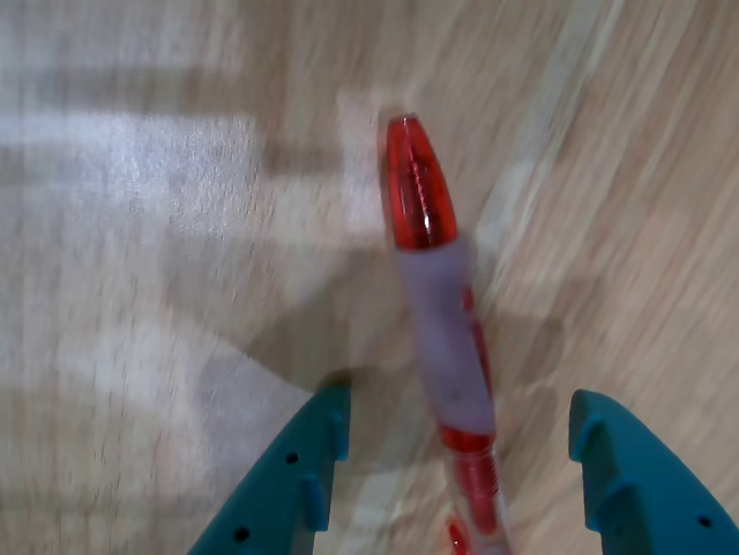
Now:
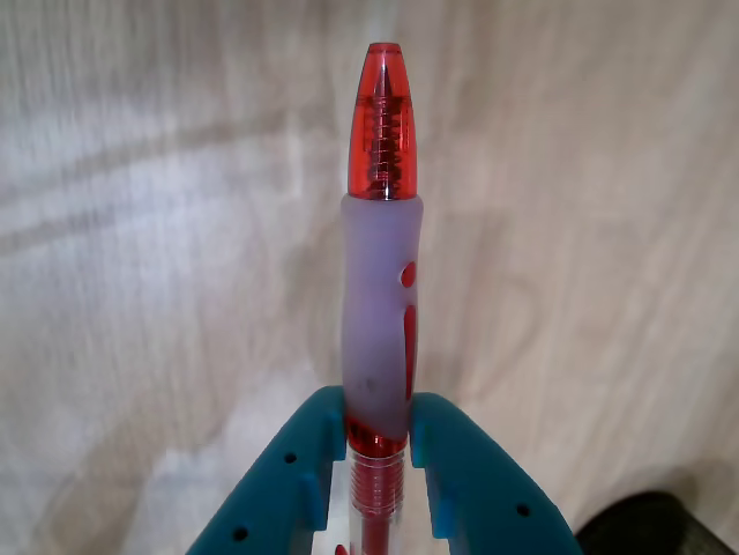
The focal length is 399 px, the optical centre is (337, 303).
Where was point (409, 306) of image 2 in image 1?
moved
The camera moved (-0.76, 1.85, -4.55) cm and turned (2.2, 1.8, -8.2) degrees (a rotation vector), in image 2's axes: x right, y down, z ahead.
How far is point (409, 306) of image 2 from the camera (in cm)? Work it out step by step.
Match in image 1: it moved, so can't triangulate
Depth ≈ 11.8 cm
